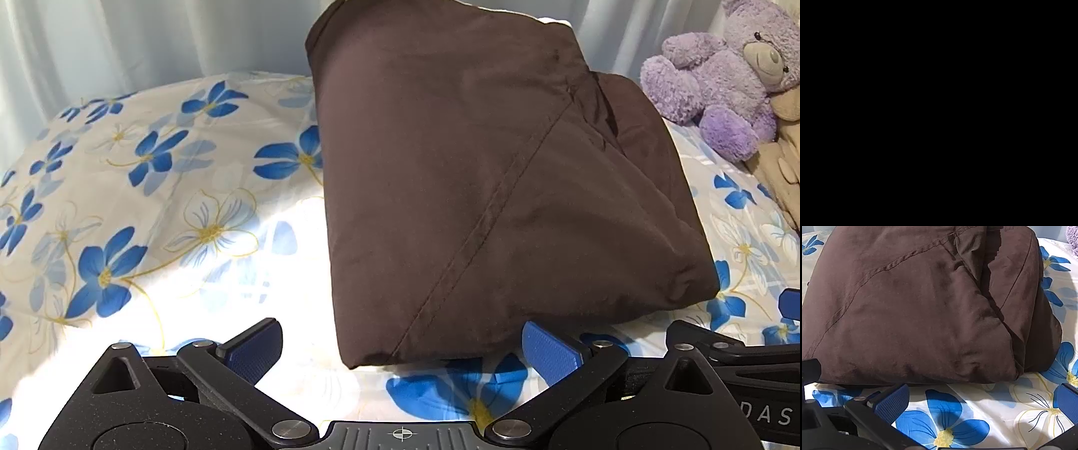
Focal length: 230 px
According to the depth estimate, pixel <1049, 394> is 10in from the camera.
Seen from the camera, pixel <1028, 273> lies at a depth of 10in.
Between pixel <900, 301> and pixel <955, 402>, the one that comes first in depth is pixel <900, 301>.
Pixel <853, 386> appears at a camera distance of 10in.
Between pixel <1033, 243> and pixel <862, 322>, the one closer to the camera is pixel <862, 322>.
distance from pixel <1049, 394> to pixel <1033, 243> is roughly 8in
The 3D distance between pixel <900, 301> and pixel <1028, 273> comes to 6in.
